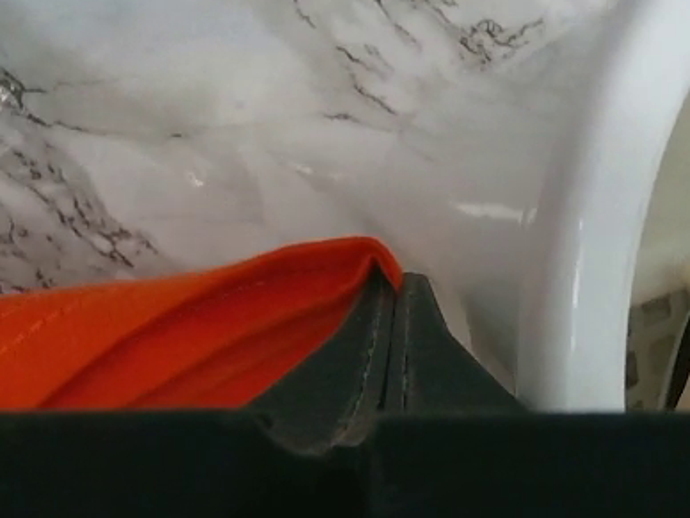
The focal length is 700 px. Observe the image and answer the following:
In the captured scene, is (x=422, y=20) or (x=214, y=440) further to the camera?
(x=422, y=20)

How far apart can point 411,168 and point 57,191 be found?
112 millimetres

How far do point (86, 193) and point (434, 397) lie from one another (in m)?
0.163

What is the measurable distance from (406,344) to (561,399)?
1.05 inches

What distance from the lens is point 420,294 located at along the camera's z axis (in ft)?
0.429

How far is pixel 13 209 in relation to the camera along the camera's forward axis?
8.36 inches

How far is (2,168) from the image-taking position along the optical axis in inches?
8.26

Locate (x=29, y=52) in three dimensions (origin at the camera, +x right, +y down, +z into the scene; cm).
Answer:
(-9.0, -6.0, 20.7)

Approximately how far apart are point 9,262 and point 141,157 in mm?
47

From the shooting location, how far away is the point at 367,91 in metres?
0.237

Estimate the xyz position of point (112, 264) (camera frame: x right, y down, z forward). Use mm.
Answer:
(-70, 1, 223)

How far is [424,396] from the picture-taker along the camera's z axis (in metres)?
0.085

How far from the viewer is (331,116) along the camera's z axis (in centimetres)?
23.5

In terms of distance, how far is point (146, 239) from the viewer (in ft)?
0.735

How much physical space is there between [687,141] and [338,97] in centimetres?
12.0

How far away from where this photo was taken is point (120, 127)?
217mm

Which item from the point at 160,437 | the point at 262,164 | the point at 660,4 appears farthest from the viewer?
the point at 262,164

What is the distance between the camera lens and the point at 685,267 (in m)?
0.143

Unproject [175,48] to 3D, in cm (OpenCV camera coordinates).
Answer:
(-5.2, -6.5, 21.8)

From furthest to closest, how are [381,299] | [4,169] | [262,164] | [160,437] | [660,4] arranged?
[262,164], [4,169], [381,299], [660,4], [160,437]

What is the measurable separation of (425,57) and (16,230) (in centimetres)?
14.0

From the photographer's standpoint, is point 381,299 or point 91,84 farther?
point 91,84

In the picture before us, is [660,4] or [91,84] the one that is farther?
[91,84]
